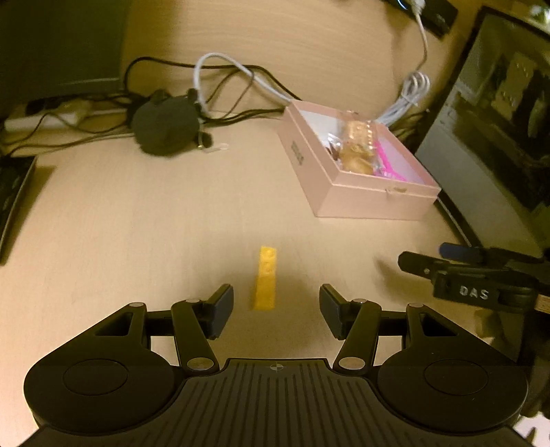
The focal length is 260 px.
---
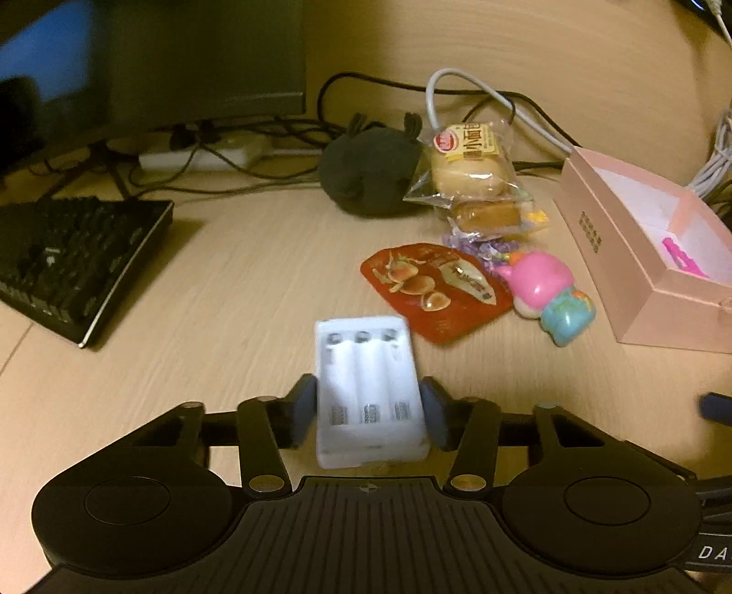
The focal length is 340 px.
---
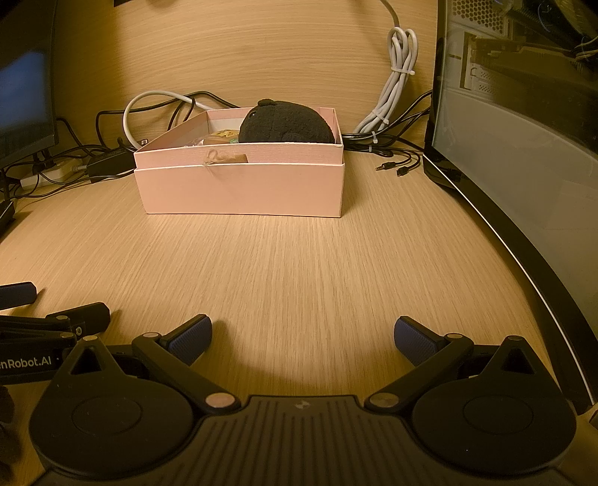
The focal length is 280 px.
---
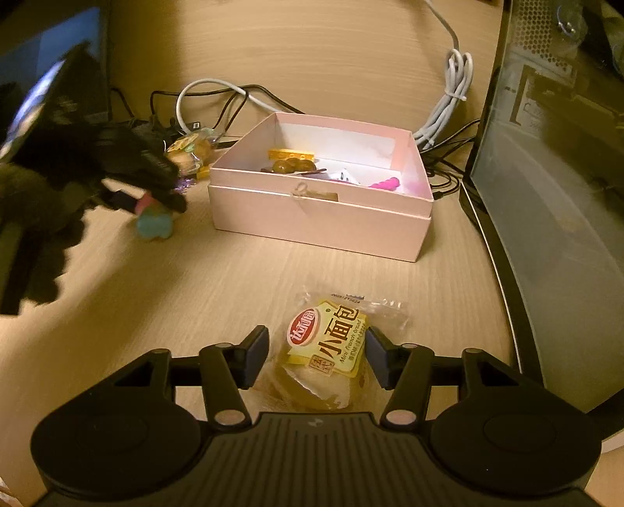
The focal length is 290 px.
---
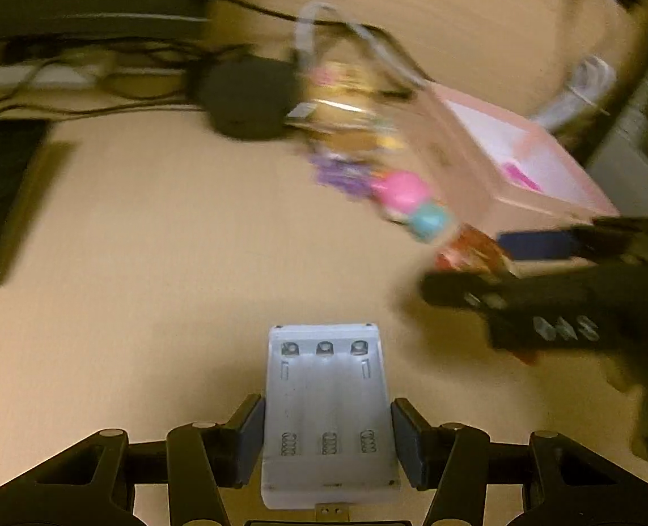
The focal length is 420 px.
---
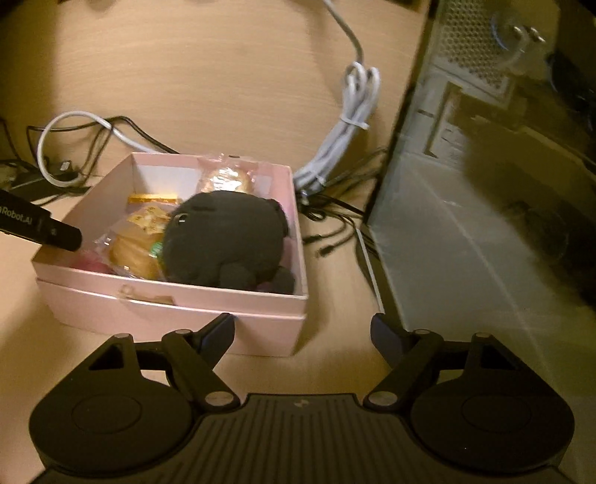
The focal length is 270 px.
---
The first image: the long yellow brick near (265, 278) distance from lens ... 0.225 m.
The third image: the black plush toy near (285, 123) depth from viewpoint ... 0.215 m.
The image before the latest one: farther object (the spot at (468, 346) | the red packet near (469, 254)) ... The spot at (468, 346).
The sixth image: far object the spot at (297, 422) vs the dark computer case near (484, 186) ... The dark computer case near (484, 186).
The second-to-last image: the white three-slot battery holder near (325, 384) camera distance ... 0.146 m.
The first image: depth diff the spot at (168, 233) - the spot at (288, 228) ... -0.047 m.
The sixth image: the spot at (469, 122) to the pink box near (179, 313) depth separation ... 0.052 m.
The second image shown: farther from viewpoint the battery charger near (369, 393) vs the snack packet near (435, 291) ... The snack packet.
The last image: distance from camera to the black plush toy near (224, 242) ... 0.161 m.
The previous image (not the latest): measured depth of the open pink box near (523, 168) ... 0.526 m.
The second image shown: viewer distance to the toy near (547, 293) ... 0.181 m.
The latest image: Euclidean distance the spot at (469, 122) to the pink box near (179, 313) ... 0.278 m.
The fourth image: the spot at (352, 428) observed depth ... 0.053 m.
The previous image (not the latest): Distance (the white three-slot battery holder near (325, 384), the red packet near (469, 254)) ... 0.102 m.
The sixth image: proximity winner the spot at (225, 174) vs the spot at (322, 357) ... The spot at (322, 357).
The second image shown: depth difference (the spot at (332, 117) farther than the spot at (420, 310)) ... 0.164 m.
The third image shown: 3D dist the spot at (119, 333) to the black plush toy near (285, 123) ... 0.202 m.
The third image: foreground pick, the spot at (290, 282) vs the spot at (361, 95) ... The spot at (290, 282).
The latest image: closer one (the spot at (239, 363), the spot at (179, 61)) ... The spot at (239, 363).
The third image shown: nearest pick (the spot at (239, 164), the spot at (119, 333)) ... The spot at (119, 333).
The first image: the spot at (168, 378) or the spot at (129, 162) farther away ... The spot at (129, 162).
